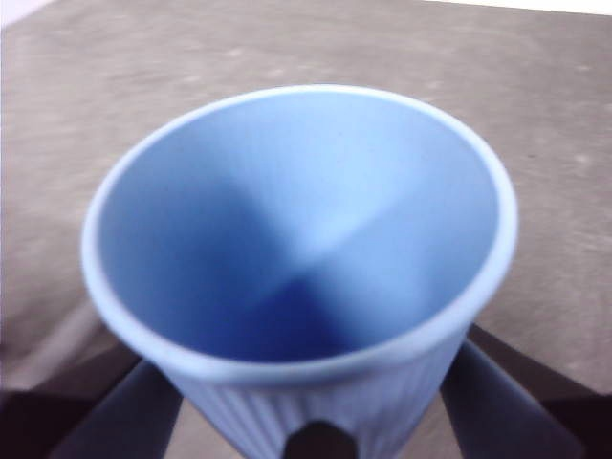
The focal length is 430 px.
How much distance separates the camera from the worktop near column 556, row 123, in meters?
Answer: I'd say 0.390 meters.
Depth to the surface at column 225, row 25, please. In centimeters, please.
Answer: That's 59.7 centimeters.
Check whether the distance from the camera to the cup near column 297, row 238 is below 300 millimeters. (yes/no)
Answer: Yes
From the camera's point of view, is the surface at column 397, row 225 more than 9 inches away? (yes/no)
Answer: No
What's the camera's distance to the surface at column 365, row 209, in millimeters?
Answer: Approximately 118 millimeters.
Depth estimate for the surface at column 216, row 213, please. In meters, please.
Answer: I'd estimate 0.112 meters.
